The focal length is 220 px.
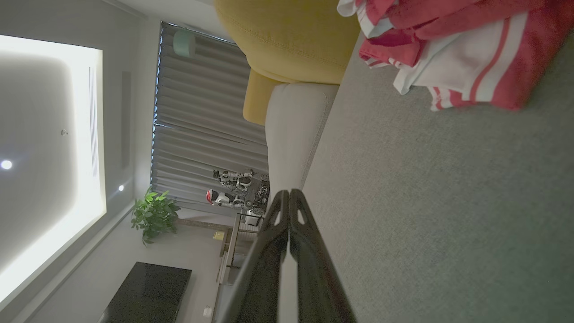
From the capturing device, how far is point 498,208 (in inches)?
4.64

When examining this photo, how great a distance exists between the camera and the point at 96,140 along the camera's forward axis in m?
2.636

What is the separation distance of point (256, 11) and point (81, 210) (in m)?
3.474

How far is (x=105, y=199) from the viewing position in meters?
3.105

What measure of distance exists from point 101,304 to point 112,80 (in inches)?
107.14

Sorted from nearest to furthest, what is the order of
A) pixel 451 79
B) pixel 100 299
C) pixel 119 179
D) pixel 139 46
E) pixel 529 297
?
pixel 529 297 < pixel 451 79 < pixel 100 299 < pixel 139 46 < pixel 119 179

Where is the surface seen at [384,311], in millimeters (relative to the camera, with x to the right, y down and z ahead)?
(79, 107, 178)

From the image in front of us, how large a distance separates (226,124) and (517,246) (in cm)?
392.2

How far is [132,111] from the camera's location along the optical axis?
3.435 metres

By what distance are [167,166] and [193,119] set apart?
3.321ft

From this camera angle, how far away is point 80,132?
2392mm

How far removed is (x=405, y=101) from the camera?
201 mm

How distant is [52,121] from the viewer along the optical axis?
79.71 inches

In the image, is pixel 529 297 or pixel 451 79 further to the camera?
pixel 451 79

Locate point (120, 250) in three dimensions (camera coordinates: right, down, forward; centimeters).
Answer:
(-233.8, 100.1, 304.0)

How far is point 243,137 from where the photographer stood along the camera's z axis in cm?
384.3

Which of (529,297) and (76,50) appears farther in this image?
(76,50)

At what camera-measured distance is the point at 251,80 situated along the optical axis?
8.812 feet

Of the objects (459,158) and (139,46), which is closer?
(459,158)

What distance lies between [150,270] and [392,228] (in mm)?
3407

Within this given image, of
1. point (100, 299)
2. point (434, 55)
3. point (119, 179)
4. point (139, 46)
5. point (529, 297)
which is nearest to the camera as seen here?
point (529, 297)

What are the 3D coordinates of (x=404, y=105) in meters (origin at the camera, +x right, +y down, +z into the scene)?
(0.107, -0.068, 0.201)

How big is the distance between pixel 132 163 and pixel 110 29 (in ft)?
6.825
